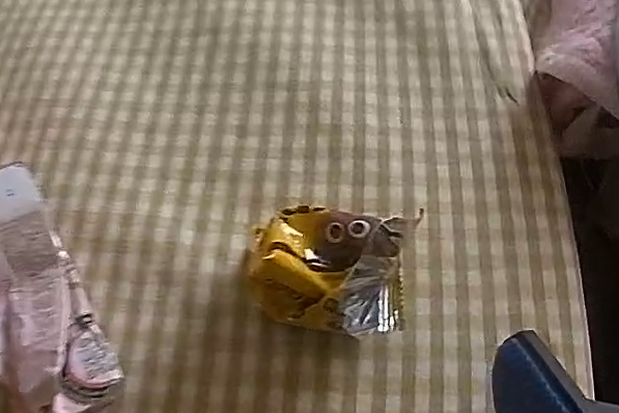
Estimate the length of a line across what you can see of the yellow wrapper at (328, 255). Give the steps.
True size ≈ 4.0 cm
Edges: (318, 329), (335, 210)
Size in pixels = √((335 - 318)² + (329 - 210)²) = 120 px
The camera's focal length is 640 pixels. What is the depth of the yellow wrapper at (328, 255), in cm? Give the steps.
Distance = focal length · true size / size in pixels = 640 · 4.0 / 120 = 21.3 cm
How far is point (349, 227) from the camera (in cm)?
20.8
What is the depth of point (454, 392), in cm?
20.1
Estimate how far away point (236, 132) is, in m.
0.277
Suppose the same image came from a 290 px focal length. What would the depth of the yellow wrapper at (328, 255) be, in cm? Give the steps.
Distance = focal length · true size / size in pixels = 290 · 4.0 / 120 = 9.7 cm
